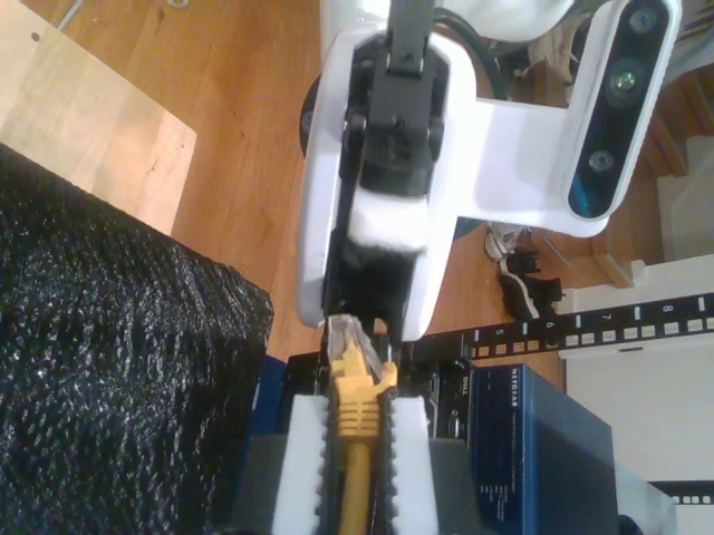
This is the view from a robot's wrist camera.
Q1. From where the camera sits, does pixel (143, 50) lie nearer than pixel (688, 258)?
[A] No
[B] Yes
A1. B

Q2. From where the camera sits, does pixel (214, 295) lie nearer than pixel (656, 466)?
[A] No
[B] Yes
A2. B

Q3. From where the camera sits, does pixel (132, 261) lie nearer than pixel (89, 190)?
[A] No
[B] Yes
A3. B

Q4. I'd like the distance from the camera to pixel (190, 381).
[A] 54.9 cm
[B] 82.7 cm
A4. A

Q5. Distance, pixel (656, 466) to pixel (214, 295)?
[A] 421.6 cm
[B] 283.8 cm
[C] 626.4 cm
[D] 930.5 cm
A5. B

